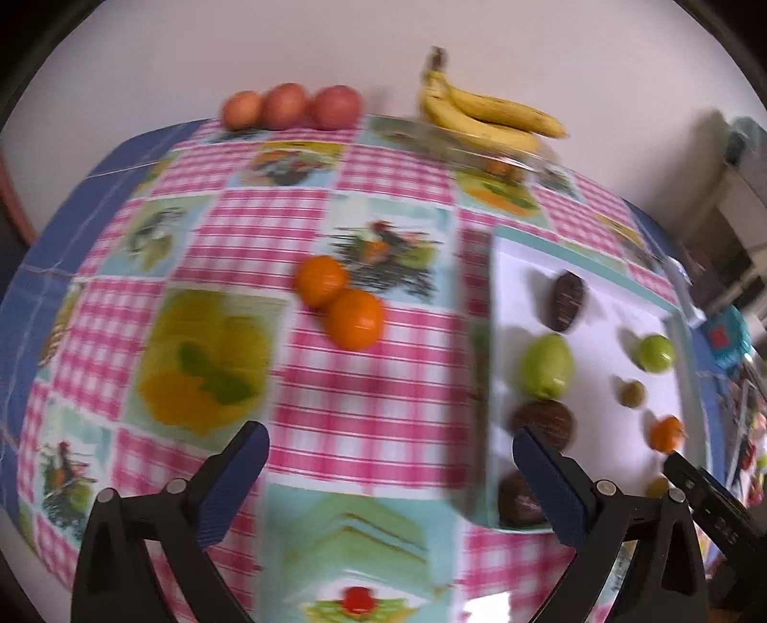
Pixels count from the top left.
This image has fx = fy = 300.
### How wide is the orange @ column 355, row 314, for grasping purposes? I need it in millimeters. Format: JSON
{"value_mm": 34}

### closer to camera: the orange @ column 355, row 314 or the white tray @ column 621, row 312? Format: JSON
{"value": "orange"}

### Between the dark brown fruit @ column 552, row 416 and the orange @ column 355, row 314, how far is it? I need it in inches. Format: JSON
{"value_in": 5.3}

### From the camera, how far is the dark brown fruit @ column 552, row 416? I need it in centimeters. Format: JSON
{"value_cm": 15.5}

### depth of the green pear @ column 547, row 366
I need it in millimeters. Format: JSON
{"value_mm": 162}

